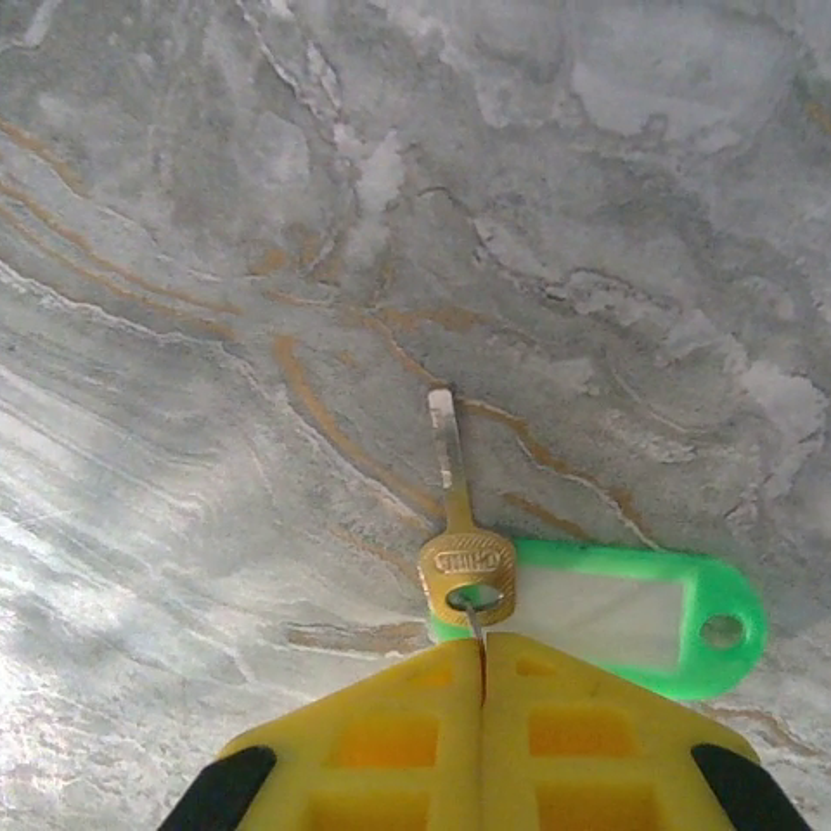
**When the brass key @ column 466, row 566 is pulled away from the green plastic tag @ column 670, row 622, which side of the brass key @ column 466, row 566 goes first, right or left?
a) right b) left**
b

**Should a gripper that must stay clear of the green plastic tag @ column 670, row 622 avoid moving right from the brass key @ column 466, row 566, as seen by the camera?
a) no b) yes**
b

